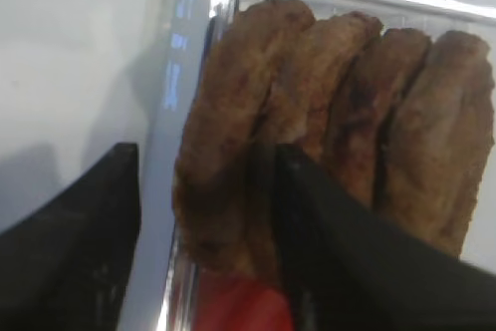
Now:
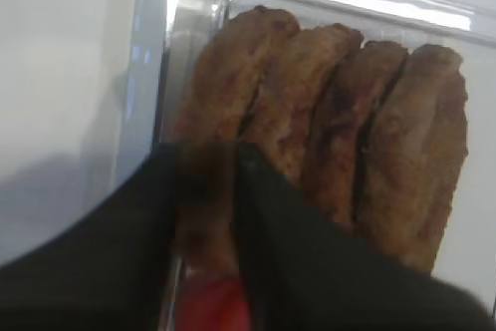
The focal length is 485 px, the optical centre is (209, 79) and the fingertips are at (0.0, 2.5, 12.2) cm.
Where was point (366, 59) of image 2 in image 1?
[385, 50]
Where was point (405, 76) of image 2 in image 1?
[428, 67]
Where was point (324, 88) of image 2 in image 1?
[340, 83]
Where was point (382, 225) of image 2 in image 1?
[404, 226]
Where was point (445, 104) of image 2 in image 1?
[471, 95]
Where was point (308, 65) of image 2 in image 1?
[323, 60]
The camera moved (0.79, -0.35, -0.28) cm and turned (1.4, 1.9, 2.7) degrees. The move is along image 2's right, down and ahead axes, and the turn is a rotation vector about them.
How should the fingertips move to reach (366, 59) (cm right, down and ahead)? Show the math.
In image 1: (385, 50)
Lens distortion: small
With the camera's turn undone = (385, 50) rotated by (-1.4, -1.9, -2.7) degrees = (366, 54)
Shift in y = 54 - 59 = -5 px, too small to triangulate
Depth by eye: about 15.7 cm
Right of the camera = (x - centre x) * depth / focal length = (366 - 209) * 15.7 / 485 = 5.1 cm
Down from the camera = (y - centre y) * depth / focal length = (59 - 79) * 15.7 / 485 = -0.6 cm
Offset = (right, down, depth) - fingertips = (5.1, -0.6, 15.7) - (0.0, 2.5, 12.2) = (5.1, -3.1, 3.5) cm
Would closing now pinch that exact spot? no
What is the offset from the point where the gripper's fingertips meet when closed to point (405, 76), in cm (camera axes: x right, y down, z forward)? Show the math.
In image 1: (428, 67)
Lens distortion: small
With the camera's turn undone = (428, 67) rotated by (-1.4, -1.9, -2.7) degrees = (408, 69)
Shift in y = 69 - 76 = -7 px, too small to triangulate
Depth by eye: about 15.4 cm
Right of the camera = (x - centre x) * depth / focal length = (405 - 209) * 15.4 / 485 = 6.2 cm
Down from the camera = (y - centre y) * depth / focal length = (76 - 79) * 15.4 / 485 = -0.1 cm
Offset = (right, down, depth) - fingertips = (6.2, -0.1, 15.4) - (0.0, 2.5, 12.2) = (6.2, -2.6, 3.2) cm
Would closing now pinch that exact spot? no
